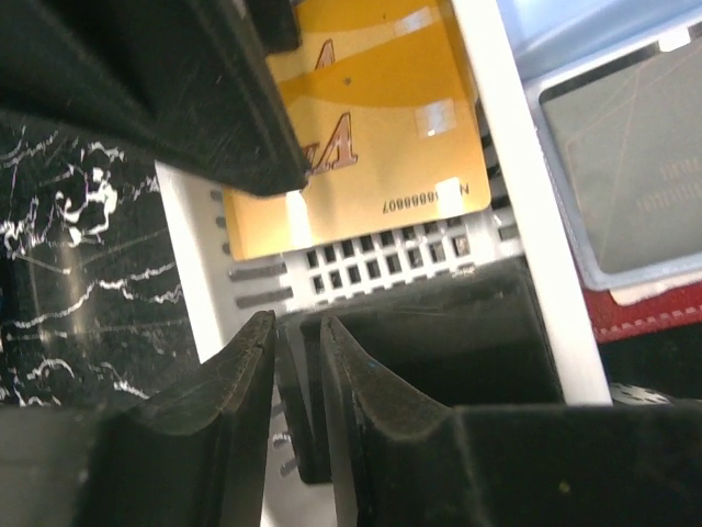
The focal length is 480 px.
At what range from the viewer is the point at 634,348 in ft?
0.459

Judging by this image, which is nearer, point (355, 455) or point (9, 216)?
point (355, 455)

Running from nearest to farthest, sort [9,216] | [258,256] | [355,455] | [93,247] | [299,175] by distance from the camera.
1. [355,455]
2. [299,175]
3. [258,256]
4. [93,247]
5. [9,216]

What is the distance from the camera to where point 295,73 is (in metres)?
0.151

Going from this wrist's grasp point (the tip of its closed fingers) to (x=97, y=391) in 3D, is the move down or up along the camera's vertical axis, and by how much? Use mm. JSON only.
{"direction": "down", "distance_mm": 45}

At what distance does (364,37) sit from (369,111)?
0.073ft

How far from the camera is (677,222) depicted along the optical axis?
127mm

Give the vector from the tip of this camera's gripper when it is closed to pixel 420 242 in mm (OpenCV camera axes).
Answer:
(40, -26, 12)

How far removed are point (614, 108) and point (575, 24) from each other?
25 mm

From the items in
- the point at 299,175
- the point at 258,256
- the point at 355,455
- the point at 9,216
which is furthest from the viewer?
the point at 9,216

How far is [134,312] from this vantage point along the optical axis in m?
0.213

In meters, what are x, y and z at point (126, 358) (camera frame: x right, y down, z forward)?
(-0.107, 0.045, 0.216)

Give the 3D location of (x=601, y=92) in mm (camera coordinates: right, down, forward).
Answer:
(66, -45, 132)

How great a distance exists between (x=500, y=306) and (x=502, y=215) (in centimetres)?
3.2

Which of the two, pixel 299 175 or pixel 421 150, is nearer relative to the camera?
pixel 299 175

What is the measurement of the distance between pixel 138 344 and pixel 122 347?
0.036 ft

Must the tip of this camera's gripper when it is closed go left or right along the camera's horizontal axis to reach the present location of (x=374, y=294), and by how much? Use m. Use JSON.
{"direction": "right", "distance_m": 0.025}

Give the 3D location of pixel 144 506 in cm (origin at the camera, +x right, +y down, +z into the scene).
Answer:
(-2.0, 2.3, 4.3)

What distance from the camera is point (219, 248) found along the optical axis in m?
0.156

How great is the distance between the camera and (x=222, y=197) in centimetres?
16.3

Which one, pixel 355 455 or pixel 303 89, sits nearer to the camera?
pixel 355 455

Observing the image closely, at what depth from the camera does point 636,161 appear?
13.0 centimetres

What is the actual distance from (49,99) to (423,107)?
9.4 cm

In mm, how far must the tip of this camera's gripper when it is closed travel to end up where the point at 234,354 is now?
46

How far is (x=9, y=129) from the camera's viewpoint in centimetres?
24.6

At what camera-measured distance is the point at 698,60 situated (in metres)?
0.125

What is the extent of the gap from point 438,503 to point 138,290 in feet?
0.658
